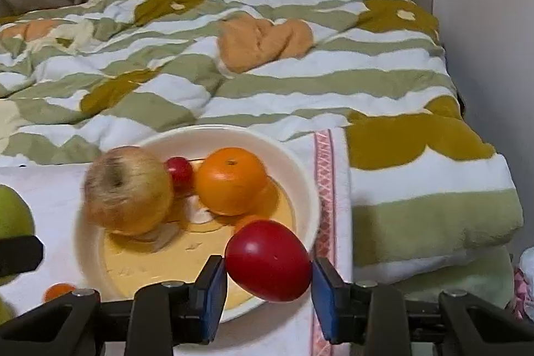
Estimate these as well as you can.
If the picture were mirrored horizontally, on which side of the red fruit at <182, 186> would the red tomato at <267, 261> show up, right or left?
left

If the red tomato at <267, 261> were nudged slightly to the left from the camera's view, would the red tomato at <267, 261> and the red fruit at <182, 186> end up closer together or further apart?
closer together

